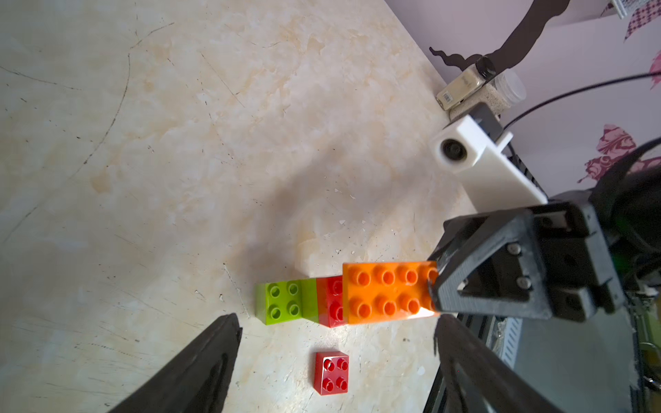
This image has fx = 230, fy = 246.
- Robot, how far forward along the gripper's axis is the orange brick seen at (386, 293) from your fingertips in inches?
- 1.4in
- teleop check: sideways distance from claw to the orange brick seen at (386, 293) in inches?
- 1.2in right
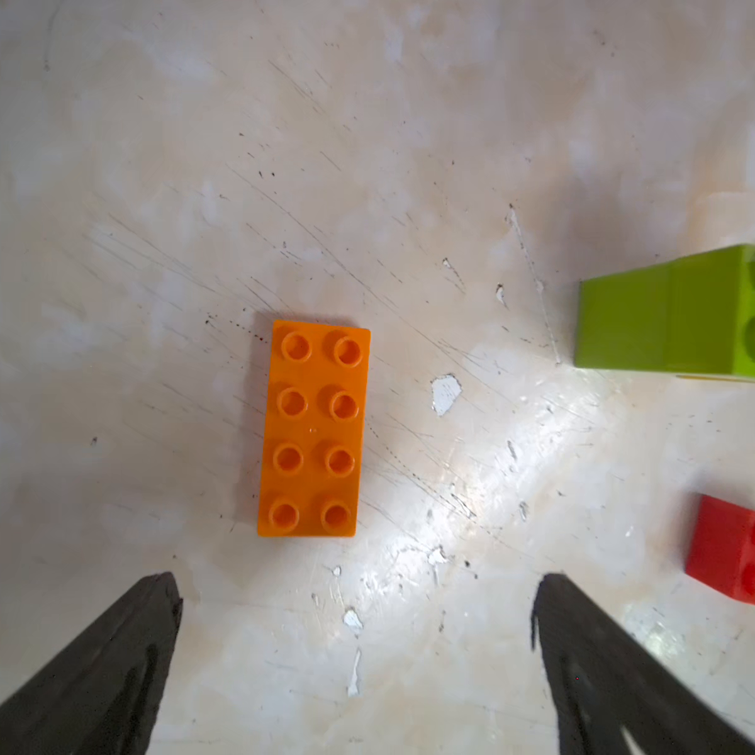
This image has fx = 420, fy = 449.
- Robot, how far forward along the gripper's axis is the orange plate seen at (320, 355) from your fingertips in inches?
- 2.3in
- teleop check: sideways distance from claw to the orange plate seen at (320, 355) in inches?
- 0.3in left
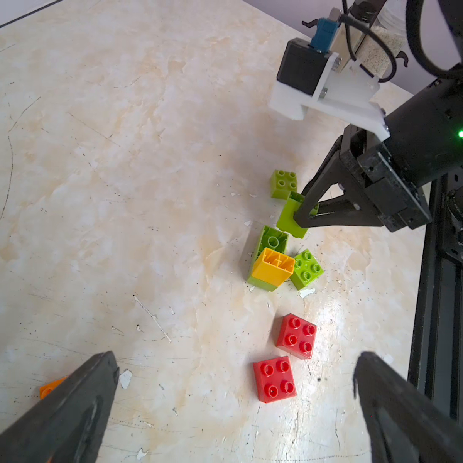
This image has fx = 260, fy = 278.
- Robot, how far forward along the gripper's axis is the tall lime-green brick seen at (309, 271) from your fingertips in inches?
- 7.0in
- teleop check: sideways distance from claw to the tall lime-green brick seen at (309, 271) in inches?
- 3.5in right
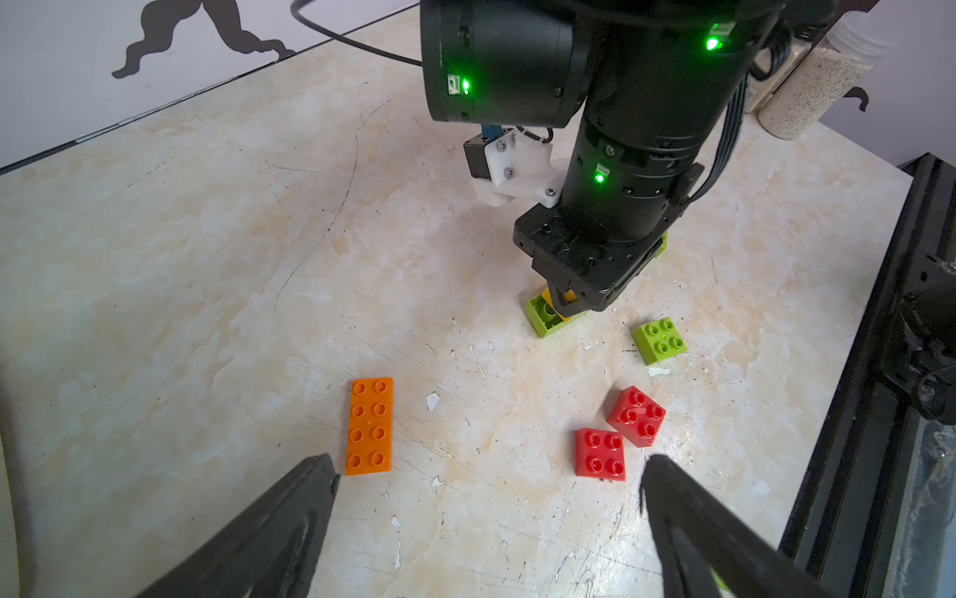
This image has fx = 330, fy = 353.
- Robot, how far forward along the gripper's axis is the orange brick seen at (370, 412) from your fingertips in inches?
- 4.9in
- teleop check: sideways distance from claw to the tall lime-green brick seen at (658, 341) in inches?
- 6.2in right
